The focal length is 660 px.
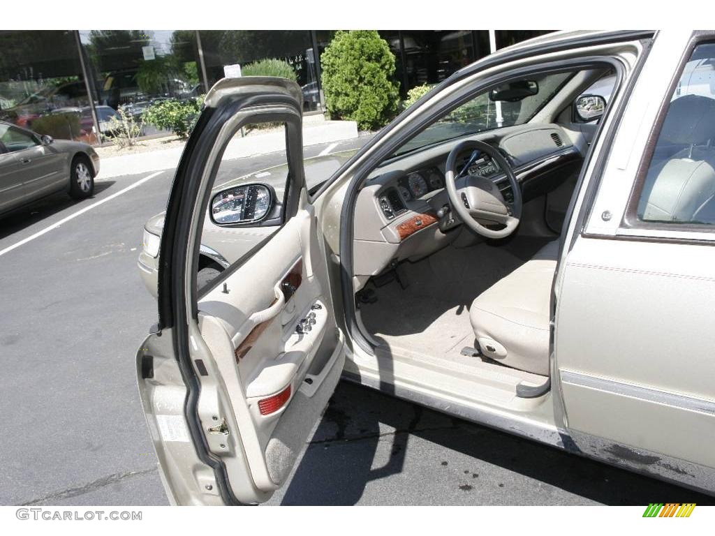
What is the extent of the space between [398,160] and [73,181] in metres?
7.46

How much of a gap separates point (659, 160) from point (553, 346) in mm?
682

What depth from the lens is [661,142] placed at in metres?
2.04

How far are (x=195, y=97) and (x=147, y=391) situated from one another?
44.8ft

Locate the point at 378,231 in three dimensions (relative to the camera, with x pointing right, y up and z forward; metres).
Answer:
(0.11, 0.19, 3.36)

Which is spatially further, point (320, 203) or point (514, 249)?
point (514, 249)

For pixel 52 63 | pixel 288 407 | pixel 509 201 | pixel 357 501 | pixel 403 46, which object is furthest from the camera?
pixel 403 46

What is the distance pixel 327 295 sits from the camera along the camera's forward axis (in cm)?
291

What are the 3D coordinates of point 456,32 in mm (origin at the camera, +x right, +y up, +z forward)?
(2497, 5913, 16484)

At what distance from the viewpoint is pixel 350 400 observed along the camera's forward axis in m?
3.56

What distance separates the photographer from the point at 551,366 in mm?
2258

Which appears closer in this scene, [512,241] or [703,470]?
[703,470]

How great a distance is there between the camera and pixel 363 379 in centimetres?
296

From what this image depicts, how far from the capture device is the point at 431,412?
3.38m

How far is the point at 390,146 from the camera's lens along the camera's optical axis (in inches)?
111

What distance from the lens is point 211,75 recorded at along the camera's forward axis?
14953 mm

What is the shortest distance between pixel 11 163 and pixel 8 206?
1.80 ft

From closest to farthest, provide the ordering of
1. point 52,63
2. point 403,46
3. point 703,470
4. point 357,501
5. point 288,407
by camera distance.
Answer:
point 703,470
point 288,407
point 357,501
point 52,63
point 403,46

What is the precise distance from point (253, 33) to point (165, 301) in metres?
13.9

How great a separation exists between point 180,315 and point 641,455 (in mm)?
1534

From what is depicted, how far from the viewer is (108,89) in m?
14.2

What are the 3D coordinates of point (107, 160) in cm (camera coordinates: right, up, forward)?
(-456, 196, 1199)
